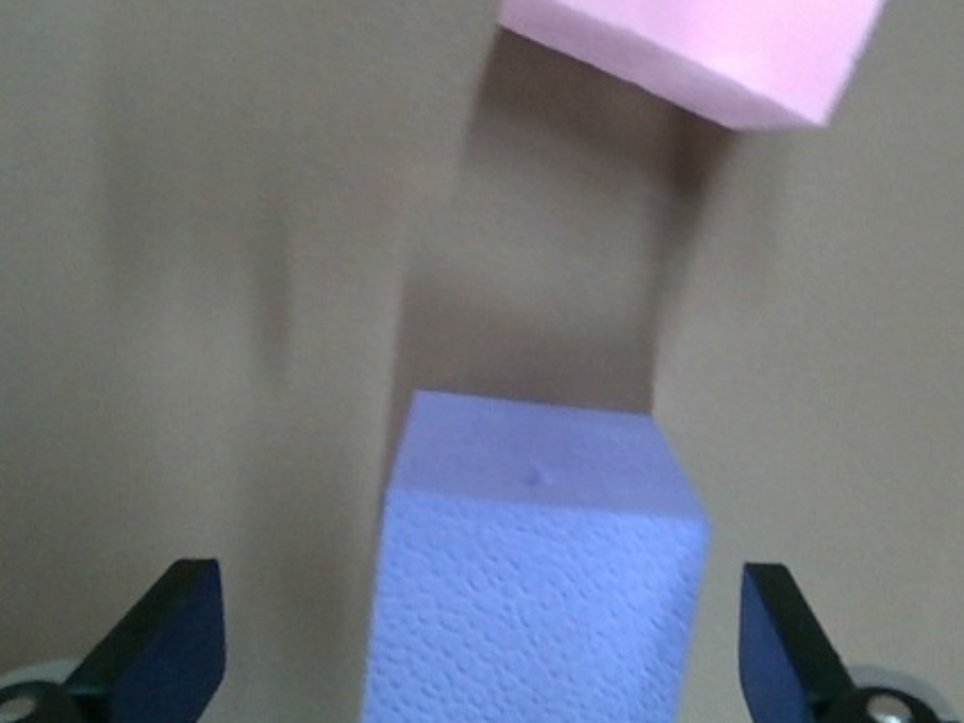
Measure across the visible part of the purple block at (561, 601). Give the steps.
Actual span: about 6.0 cm
Edges: (377, 581), (695, 617)
Span in the image = sqrt((695 - 377)^2 + (617 - 581)^2) = 320 px
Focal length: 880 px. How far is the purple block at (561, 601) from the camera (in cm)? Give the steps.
Distance from the camera = focal length * actual span / span in the image = 880 * 6.0 / 320 = 16.5 cm
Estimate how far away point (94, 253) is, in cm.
20.8
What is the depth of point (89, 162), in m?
0.204
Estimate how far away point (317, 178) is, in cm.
20.7
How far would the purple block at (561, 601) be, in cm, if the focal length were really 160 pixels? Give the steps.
Distance from the camera = focal length * actual span / span in the image = 160 * 6.0 / 320 = 3.0 cm
